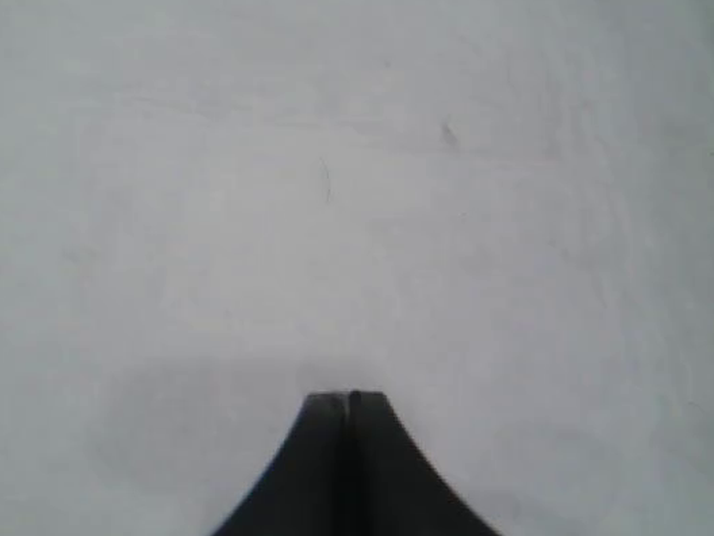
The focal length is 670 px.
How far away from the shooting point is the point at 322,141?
0.818 ft

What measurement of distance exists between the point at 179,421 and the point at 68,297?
0.050 meters

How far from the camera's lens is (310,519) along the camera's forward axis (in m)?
0.078

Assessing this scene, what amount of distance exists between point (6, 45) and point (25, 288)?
0.108m

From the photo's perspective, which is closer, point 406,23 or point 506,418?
point 506,418

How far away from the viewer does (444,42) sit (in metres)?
0.301

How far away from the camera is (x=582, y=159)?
0.907 ft

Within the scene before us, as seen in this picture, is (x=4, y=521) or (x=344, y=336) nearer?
(x=4, y=521)

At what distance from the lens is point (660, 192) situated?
275 mm

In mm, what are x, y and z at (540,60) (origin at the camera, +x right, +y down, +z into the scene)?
(84, -95, 308)

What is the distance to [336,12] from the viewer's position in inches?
11.69

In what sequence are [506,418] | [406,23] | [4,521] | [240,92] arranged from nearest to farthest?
[4,521]
[506,418]
[240,92]
[406,23]

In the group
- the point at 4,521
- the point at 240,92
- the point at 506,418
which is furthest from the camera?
the point at 240,92

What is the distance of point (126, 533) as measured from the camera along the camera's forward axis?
0.522 feet

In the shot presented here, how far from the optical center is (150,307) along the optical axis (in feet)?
0.639

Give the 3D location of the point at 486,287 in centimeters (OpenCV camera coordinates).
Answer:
(4.3, 0.7, 22.5)

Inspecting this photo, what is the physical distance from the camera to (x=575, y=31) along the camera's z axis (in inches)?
12.91

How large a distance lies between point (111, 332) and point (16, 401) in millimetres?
29

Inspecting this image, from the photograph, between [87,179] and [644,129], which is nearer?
[87,179]

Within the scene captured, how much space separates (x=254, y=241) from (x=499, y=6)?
0.192m

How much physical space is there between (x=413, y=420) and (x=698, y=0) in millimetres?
311

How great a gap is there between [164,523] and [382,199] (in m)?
0.128

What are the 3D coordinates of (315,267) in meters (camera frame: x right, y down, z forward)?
(-0.013, 0.000, 0.216)
